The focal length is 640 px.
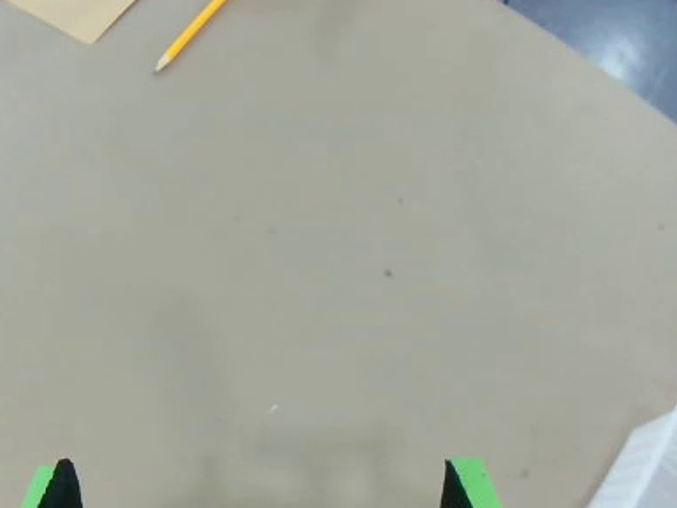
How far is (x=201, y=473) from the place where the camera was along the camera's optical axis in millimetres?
364

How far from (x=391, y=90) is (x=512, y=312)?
0.595 ft

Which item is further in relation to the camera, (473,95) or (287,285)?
(473,95)

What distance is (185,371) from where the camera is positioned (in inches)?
15.16

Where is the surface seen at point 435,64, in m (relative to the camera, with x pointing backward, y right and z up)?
(-0.472, 0.075, 0.145)

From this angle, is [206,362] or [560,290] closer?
[206,362]

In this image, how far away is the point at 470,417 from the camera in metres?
0.383

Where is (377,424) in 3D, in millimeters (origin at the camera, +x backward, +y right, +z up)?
(-379, 25, -103)

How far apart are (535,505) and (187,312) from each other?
0.829 ft

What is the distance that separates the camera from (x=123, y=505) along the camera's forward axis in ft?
1.162

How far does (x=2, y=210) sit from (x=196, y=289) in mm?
160

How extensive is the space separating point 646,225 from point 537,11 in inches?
55.36

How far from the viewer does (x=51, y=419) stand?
1.211ft

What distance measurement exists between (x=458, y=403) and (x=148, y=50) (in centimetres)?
34.4

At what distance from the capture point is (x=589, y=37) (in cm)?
161.9

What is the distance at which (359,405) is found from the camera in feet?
1.257

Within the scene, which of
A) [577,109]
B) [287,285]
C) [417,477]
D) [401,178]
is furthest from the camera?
[577,109]

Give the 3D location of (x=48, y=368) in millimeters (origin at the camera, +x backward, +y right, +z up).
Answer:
(-380, -187, -73)

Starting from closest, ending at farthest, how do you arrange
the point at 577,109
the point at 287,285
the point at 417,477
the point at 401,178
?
the point at 417,477, the point at 287,285, the point at 401,178, the point at 577,109

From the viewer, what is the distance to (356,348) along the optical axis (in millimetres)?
395

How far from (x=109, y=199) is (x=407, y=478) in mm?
271

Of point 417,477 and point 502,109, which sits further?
point 502,109

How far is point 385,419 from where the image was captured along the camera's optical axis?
381mm
